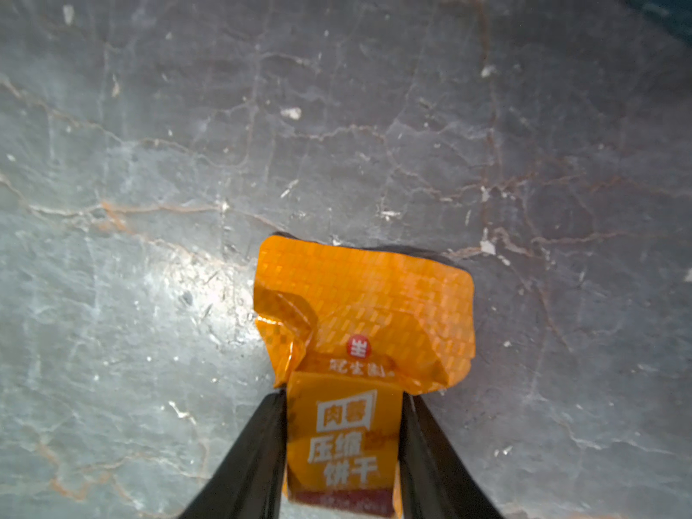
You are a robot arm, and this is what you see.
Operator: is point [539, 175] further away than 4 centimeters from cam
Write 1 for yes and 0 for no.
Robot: 1
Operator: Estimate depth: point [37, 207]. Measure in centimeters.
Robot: The camera is 9 centimeters from point [37, 207].
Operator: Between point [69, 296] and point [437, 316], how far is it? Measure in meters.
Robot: approx 0.12 meters
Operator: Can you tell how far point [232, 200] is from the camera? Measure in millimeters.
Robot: Its depth is about 91 millimeters.
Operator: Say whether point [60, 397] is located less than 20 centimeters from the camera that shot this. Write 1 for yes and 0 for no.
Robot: 1
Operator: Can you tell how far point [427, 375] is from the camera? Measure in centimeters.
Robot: Somewhere near 9 centimeters.
